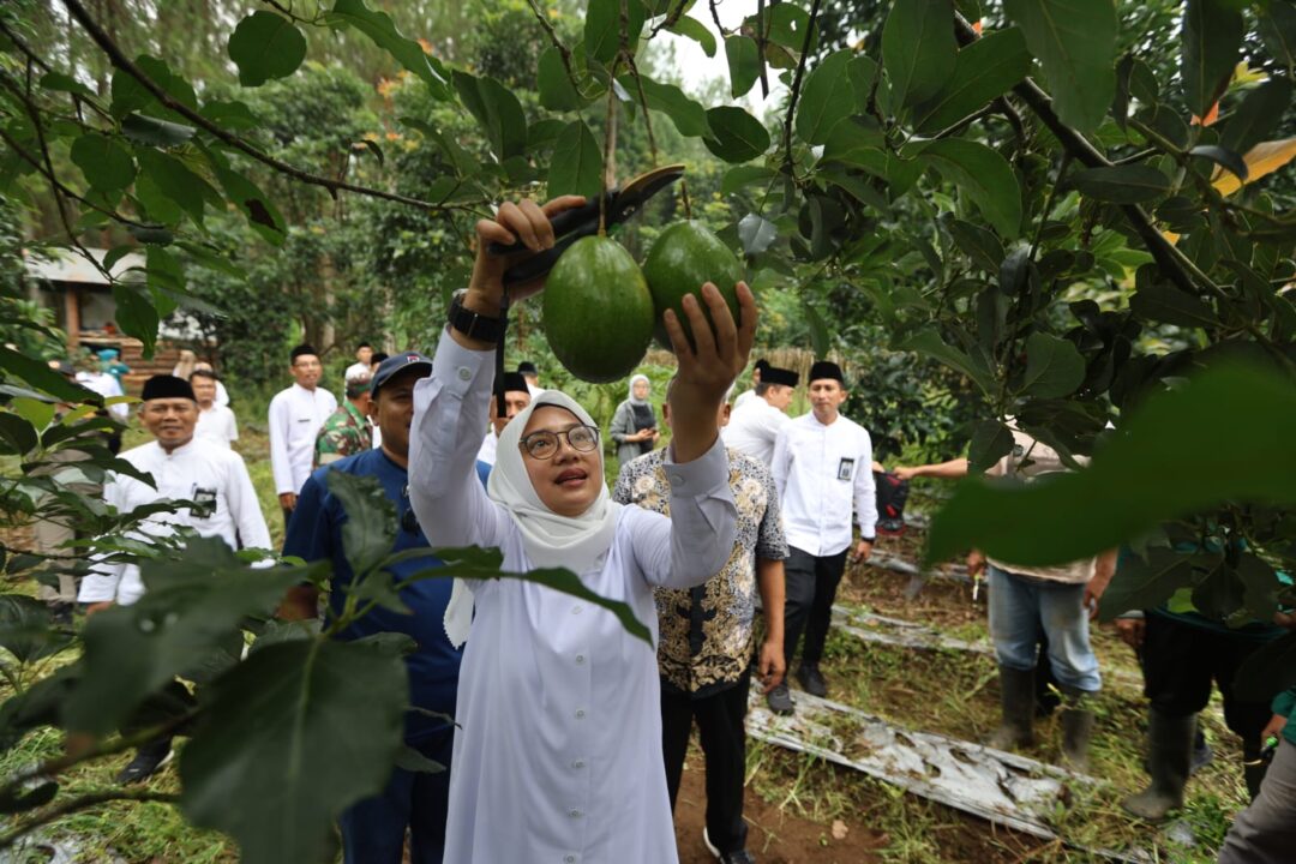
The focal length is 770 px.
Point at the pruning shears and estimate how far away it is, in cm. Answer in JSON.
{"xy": [587, 222], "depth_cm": 78.5}
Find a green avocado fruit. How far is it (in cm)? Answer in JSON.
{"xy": [598, 311], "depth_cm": 69.7}
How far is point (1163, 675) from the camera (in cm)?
188.2
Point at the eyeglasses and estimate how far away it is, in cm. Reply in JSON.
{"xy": [551, 441], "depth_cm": 129.3}
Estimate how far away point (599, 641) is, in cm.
118.4
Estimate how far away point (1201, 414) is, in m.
0.30
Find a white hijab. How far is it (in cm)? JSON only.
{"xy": [538, 517], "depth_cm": 125.9}
